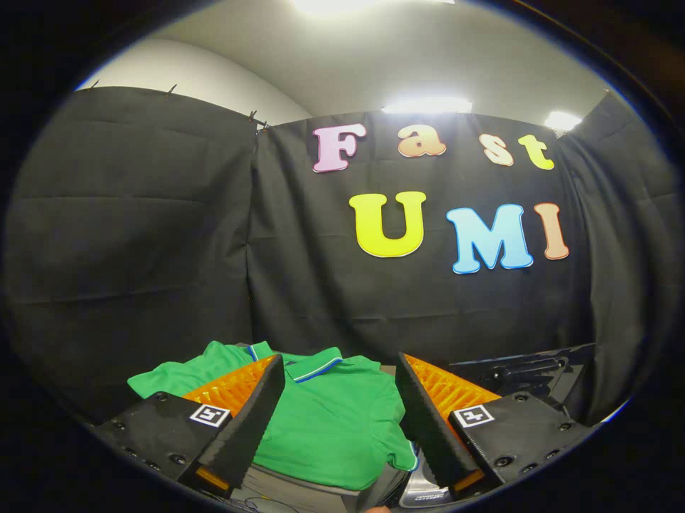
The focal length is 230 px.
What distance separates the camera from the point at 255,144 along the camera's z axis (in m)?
1.096

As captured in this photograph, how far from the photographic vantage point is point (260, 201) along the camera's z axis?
3.384 ft

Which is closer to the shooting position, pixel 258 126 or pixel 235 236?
pixel 235 236

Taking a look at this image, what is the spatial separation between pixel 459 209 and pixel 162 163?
121.8 centimetres

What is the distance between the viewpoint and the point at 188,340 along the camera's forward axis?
0.662 m

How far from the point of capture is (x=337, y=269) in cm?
99.8

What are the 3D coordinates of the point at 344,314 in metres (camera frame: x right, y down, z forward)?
(0.010, 0.285, 0.974)

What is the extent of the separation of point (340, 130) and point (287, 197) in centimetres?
51.8

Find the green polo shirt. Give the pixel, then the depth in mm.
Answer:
(333,427), 199 mm

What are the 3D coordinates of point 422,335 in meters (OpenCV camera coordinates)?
(0.333, 0.373, 0.879)

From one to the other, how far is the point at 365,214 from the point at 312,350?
2.450ft

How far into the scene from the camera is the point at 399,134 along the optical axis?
1.032 metres

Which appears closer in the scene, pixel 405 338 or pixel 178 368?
pixel 178 368

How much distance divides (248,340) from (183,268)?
482 millimetres

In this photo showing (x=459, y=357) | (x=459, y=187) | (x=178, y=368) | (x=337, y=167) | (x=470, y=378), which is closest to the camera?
(x=178, y=368)

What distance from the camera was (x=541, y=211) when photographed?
770 mm

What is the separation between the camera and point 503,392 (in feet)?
0.960

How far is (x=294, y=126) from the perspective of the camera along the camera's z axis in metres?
1.112
